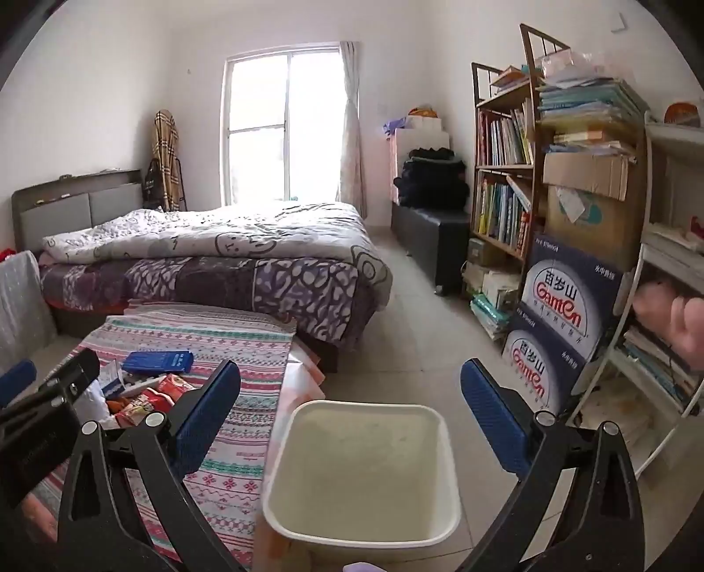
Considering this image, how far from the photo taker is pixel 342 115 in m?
2.273

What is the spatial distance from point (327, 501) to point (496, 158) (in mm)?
1248

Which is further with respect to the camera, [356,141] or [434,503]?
[356,141]

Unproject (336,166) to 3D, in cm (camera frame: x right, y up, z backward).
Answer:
(-15.4, 120.5, -252.9)

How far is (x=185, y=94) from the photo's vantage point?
2.020m

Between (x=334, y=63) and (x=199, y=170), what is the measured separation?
71.69 inches

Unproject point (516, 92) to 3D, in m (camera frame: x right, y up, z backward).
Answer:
(0.593, 0.704, -0.652)

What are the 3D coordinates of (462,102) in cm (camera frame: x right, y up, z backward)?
(82.2, 138.0, -156.0)

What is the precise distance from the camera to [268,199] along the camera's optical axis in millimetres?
2683

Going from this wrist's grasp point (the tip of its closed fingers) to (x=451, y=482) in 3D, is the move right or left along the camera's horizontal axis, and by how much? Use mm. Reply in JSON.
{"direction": "right", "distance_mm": 119}

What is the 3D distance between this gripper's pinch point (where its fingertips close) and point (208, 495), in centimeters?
28.5

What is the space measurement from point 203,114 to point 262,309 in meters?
2.796

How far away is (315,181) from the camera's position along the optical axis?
260.9 cm

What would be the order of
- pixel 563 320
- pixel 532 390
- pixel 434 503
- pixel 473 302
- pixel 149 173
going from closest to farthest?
pixel 434 503, pixel 563 320, pixel 532 390, pixel 473 302, pixel 149 173

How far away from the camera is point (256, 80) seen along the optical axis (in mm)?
2137

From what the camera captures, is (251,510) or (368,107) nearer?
(251,510)

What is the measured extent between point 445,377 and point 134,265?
3.793ft

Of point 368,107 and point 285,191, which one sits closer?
point 368,107

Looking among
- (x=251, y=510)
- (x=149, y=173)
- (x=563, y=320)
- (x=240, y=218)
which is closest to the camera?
(x=251, y=510)

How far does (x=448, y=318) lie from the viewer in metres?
1.155

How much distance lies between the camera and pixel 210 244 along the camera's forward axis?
2.534 ft

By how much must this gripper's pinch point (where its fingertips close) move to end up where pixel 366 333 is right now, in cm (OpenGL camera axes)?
(5.4, -14.4, -92.7)

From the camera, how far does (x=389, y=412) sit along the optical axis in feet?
1.245

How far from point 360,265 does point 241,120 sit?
2597 mm

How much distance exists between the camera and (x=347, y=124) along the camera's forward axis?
224.6 centimetres

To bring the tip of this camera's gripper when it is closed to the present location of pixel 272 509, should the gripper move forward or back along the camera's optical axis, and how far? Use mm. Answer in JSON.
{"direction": "forward", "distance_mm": 91}

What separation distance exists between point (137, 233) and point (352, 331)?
3.201 feet
